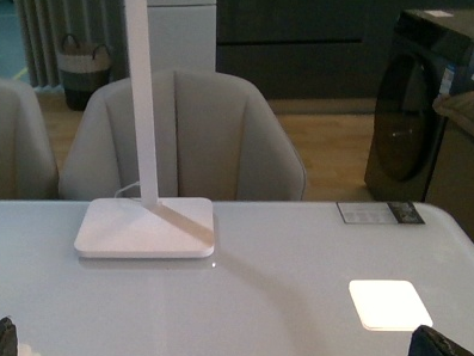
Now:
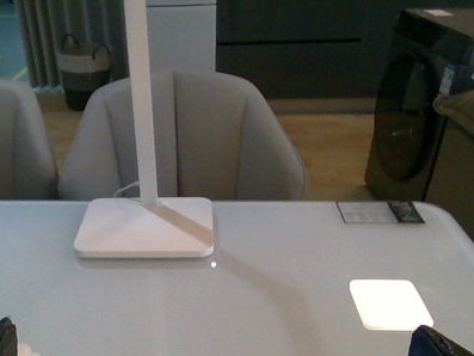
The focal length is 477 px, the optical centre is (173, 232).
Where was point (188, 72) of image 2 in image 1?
[188, 72]
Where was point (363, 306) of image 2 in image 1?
[363, 307]
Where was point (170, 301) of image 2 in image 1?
[170, 301]
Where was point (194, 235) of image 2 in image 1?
[194, 236]
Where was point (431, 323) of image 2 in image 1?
[431, 323]
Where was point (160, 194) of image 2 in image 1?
[161, 194]
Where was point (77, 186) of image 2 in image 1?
[77, 186]
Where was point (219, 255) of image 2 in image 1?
[219, 255]
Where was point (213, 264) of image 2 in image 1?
[213, 264]
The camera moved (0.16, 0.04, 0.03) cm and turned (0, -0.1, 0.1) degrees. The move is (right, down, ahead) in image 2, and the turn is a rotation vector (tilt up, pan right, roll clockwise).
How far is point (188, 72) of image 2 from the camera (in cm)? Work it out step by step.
Same point in image 1: (188, 72)
Lens distortion: small
Corrected for the turn = (188, 72) rotated by (0, 0.1, -0.1) degrees = (189, 72)
Parallax in x = 189 - 188 = 1 px, too small to triangulate
Estimated depth ≈ 102.1 cm
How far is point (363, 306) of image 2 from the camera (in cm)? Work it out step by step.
Same point in image 1: (363, 307)
Lens distortion: small
Corrected for the turn = (363, 307) rotated by (0, 0.1, -0.1) degrees = (364, 307)
Parallax in x = 364 - 363 = 1 px, too small to triangulate
Estimated depth ≈ 64.4 cm
